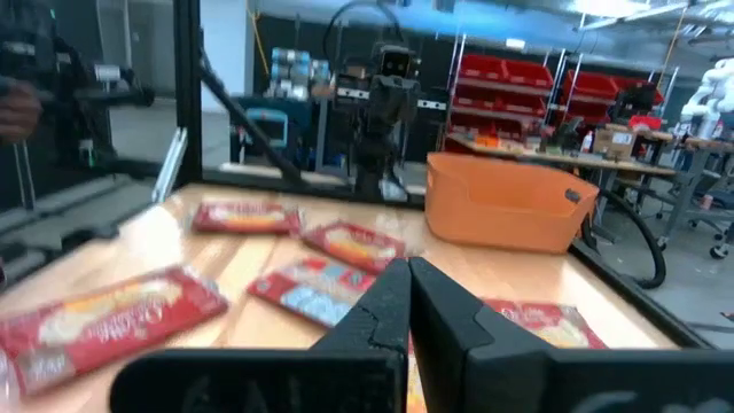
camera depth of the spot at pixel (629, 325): 0.45 m
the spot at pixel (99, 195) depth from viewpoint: 2.77 m
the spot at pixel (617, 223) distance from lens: 3.55 m
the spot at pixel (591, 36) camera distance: 4.14 m
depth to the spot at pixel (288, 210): 0.62 m
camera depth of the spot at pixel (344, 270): 0.45 m
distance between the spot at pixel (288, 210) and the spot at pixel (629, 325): 0.50 m
